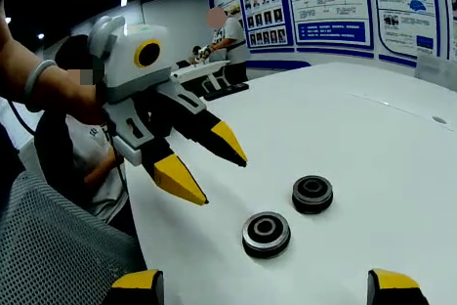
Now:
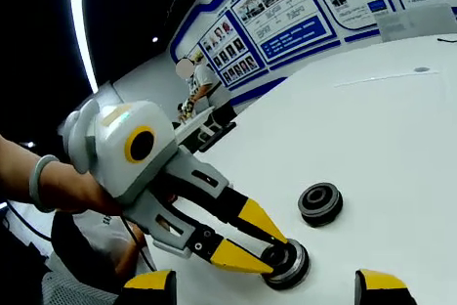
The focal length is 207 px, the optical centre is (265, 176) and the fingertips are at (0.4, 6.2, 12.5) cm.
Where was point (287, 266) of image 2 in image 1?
[270, 238]
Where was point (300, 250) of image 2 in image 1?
[285, 228]
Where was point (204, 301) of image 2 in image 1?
[173, 245]
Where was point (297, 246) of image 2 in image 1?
[284, 224]
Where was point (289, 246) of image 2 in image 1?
[277, 222]
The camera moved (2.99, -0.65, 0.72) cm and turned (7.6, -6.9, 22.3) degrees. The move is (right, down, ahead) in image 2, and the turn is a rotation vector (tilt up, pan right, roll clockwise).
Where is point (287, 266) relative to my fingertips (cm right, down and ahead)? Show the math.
Same point in image 1: (270, 238)
Lens distortion: small
Corrected for the turn = (270, 238) rotated by (-7.6, 6.9, -22.3) degrees = (326, 258)
Shift in x = 326 − 287 = 39 px
Pixels from centre = 326 − 265 = 61 px
Depth = (focal length × move right − pixels from centre × move ahead) / shift = (207 × 2.99 − 61 × 0.72) / 39 = (618.93 − 43.92) / 39 = 575.01 / 39 = 14.7 cm
Right of the camera ≈ 1.7 cm
Down from the camera ≈ 6.9 cm
From the fingertips = (right, down, depth) − fingertips = (1.7, 6.9, 14.7) − (0.4, 6.2, 12.5) = (1.3, 0.7, 2.2) cm
Would closing now pinch that exact spot? no
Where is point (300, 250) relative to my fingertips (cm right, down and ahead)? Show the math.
Same point in image 1: (285, 228)
Lens distortion: small
Corrected for the turn = (285, 228) rotated by (-7.6, 6.9, -22.3) degrees = (337, 242)
Shift in x = 337 − 300 = 37 px
Pixels from centre = 337 − 265 = 72 px
Depth = (focal length × move right − pixels from centre × move ahead) / shift = (207 × 2.99 − 72 × 0.72) / 37 = (618.93 − 51.84) / 37 = 567.09 / 37 = 15.3 cm
Right of the camera ≈ 2.7 cm
Down from the camera ≈ 5.8 cm
From the fingertips = (right, down, depth) − fingertips = (2.7, 5.8, 15.3) − (0.4, 6.2, 12.5) = (2.3, -0.4, 2.8) cm
Would closing now pinch that exact spot? no
